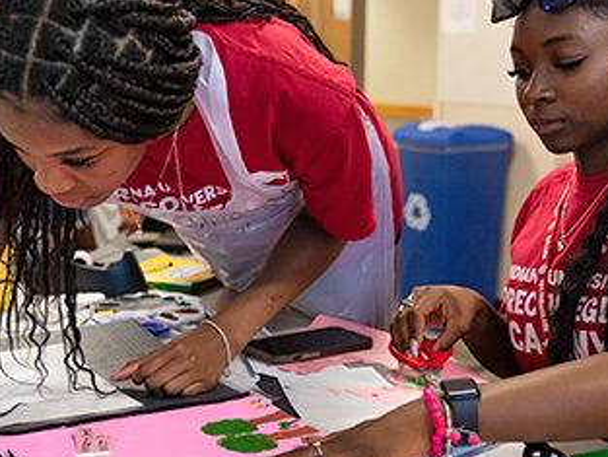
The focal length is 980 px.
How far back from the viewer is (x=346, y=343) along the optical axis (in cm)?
115

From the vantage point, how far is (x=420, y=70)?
589cm

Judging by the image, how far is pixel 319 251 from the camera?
1.24 m

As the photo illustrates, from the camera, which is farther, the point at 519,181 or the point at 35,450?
the point at 519,181

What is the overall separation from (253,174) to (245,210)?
0.42 ft

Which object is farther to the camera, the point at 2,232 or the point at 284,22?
the point at 284,22

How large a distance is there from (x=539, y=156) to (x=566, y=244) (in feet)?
8.49

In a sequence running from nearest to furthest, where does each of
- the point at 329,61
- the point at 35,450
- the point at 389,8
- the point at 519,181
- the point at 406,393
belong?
the point at 35,450, the point at 406,393, the point at 329,61, the point at 519,181, the point at 389,8

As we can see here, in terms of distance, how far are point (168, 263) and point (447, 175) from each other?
7.16 feet

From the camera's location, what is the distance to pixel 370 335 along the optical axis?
121cm

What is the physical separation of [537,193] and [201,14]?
498 mm

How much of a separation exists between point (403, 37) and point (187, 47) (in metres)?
5.16

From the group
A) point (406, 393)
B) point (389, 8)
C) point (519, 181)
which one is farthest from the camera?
point (389, 8)

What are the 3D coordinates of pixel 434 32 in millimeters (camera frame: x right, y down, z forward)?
(747, -1133, 5782)

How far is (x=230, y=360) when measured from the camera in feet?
3.45

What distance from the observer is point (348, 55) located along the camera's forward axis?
4.64 m

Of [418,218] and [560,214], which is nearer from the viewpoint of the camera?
[560,214]

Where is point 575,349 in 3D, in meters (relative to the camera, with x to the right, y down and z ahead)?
(0.29, 0.13, 1.07)

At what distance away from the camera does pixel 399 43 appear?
6.00m

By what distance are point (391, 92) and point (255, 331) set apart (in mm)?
5160

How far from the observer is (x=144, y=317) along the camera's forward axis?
1280 millimetres

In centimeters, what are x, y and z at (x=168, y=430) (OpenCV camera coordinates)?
(-12, 18, 87)

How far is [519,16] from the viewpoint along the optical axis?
3.58 feet
